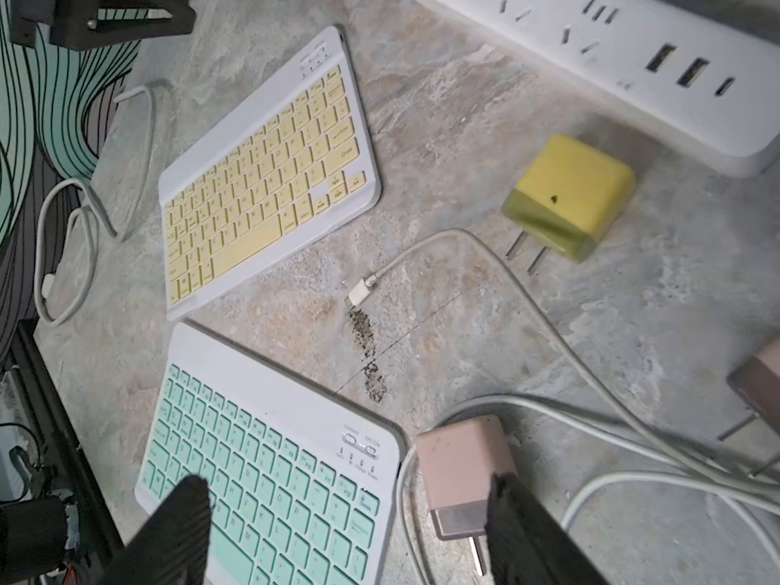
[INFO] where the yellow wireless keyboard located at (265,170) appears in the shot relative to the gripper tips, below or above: above
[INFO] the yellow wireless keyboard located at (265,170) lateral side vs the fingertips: left
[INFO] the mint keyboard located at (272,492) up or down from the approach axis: down
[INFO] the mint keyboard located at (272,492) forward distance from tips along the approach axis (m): 0.147
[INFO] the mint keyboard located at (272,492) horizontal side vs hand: left
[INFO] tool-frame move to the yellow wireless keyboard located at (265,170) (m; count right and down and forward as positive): [-0.063, 0.038, 0.300]
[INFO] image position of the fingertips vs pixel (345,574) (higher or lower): higher
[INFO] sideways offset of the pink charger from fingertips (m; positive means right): 0.056
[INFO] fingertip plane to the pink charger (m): 0.087
